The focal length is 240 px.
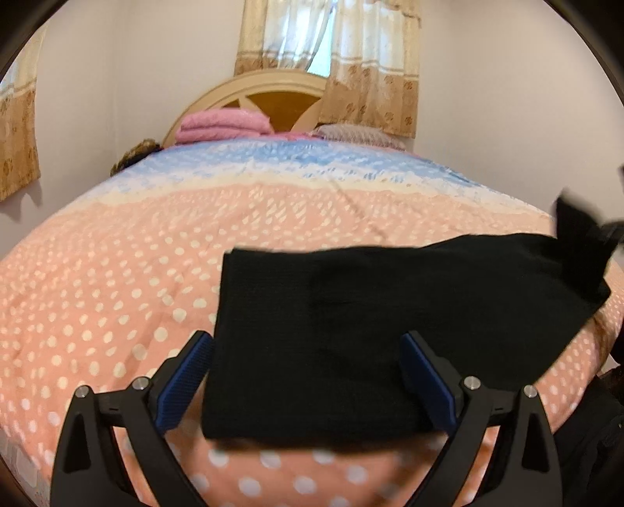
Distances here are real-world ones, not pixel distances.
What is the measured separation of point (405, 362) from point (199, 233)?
0.765ft

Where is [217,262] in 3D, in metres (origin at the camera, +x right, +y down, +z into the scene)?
(-0.076, -0.004, 0.199)

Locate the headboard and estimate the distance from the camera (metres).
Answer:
[281, 101], 1.432 metres

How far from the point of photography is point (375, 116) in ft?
5.06

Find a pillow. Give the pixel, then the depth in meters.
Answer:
(359,135), 1.419 meters

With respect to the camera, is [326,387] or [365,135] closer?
[326,387]

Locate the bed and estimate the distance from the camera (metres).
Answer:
(117, 273), 0.172 metres

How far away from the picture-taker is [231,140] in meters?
1.07

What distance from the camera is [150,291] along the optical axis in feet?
0.52

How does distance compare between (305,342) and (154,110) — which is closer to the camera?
(305,342)

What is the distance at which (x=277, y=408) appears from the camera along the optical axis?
0.09 metres

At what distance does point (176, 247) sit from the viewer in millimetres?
216

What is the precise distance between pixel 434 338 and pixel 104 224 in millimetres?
419

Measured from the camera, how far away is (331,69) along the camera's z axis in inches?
51.23

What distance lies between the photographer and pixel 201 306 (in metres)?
0.15

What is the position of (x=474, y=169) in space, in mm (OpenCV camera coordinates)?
(1436, -829, 1533)

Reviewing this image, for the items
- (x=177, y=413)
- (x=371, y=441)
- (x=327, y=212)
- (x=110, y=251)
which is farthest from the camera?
(x=327, y=212)

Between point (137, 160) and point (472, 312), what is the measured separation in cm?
176.2

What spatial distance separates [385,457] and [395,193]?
0.42m

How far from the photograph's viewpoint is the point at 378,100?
1466 mm
